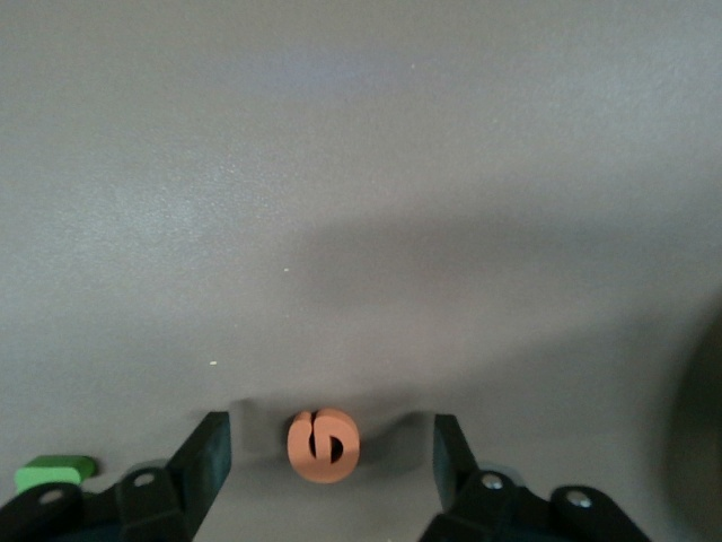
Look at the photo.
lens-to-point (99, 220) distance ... 6.0 inches
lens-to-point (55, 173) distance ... 6.0 inches
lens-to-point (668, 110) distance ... 5.8 inches
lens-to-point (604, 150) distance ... 5.8 inches
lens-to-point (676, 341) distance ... 6.1 inches
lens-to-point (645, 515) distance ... 6.4 inches
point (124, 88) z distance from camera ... 5.8 inches
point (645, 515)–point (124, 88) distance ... 9.6 inches
